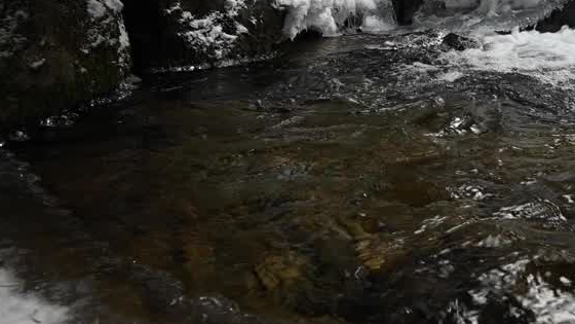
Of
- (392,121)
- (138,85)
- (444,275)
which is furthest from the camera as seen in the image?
(138,85)

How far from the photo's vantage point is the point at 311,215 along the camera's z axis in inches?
93.7

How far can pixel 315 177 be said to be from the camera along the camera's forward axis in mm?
2767

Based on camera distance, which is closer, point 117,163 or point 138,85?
point 117,163

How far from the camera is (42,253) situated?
2218 millimetres

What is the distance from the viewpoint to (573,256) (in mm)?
1738

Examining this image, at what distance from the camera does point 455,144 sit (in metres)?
2.99

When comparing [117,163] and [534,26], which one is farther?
[534,26]

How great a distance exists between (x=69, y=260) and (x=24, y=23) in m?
2.22

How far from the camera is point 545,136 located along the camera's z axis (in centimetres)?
297

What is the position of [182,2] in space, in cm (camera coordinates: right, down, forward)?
(-95, -154, 545)

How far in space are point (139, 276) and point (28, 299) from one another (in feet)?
0.98

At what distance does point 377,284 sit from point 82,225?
1.27m

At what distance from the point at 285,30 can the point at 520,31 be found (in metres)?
2.85

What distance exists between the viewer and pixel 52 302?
188cm

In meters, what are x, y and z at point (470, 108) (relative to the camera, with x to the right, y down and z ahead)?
(1.28, -0.36, 3.61)

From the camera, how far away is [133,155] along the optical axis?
11.0 ft

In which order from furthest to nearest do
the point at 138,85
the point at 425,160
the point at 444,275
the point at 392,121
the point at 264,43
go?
the point at 264,43 > the point at 138,85 > the point at 392,121 > the point at 425,160 > the point at 444,275

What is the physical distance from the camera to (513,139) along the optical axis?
2.98 m

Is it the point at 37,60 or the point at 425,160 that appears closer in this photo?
the point at 425,160

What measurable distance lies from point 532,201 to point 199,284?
4.36 ft

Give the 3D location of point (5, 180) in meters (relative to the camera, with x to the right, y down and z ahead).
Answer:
(-1.26, 0.06, 3.03)

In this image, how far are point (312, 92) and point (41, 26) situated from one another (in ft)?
6.19
